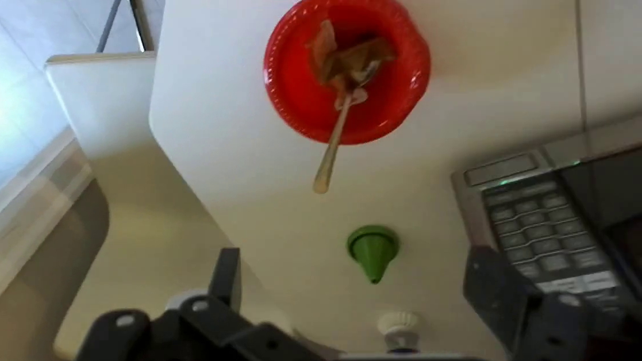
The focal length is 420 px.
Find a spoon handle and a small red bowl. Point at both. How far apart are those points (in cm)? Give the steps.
Spoon handle: pixel (321, 184), depth: about 42.9 cm
Small red bowl: pixel (364, 19), depth: about 37.2 cm
Gap in the image plane: about 14.6 cm
Depth gap = 42.9 - 37.2 = 5.7 cm
Straight-line distance = sqrt(gap in the image plane^2 + depth gap^2) = sqrt(14.6^2 + 5.7^2) = 15.7 cm
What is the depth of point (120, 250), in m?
0.91
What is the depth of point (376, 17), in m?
0.36
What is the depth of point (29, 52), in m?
1.27
